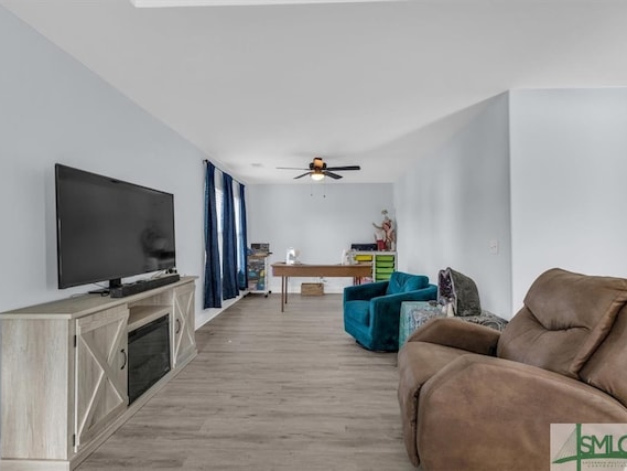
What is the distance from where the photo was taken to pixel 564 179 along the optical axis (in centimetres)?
268

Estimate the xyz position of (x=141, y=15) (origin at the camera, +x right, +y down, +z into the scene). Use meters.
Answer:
(-0.91, -1.16, 1.78)

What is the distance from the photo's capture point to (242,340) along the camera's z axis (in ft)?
12.7

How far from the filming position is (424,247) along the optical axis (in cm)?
487

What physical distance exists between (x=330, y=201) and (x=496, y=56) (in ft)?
16.7

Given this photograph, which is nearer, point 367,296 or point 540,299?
point 540,299

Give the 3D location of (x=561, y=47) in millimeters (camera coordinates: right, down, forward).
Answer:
(1535, -1161, 2115)

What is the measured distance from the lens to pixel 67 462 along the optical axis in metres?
1.68

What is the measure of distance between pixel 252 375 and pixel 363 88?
2501 millimetres

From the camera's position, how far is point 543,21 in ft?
6.10

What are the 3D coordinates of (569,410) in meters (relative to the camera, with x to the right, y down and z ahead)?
(1.01, 0.69, 1.35)

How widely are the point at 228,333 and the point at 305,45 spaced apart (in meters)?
3.29

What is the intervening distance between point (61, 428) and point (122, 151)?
2023 mm

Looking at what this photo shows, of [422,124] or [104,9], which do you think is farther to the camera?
[422,124]

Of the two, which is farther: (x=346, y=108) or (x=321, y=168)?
(x=321, y=168)

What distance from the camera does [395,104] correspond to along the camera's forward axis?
2.94 m

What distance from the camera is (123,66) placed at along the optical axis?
91.2 inches

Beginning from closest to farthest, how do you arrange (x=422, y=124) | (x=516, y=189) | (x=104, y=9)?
(x=104, y=9) → (x=516, y=189) → (x=422, y=124)

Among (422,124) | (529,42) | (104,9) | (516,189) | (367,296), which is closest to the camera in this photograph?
(104,9)

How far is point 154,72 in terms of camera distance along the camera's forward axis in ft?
7.82

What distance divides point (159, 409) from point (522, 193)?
311cm

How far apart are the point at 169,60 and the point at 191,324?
89.4 inches

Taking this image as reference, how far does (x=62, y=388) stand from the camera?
1.67 m
